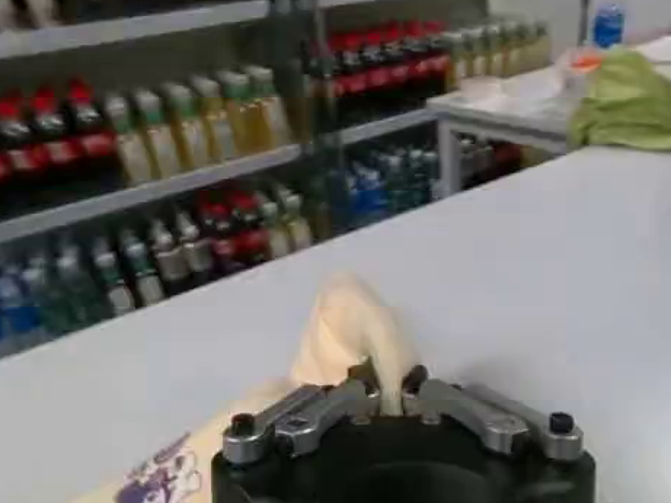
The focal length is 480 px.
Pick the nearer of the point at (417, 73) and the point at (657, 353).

The point at (657, 353)

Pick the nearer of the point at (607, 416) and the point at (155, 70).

The point at (607, 416)

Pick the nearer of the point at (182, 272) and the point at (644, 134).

The point at (644, 134)

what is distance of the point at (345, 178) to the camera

About 1.32 meters

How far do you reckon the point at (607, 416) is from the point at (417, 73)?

About 1.29 meters

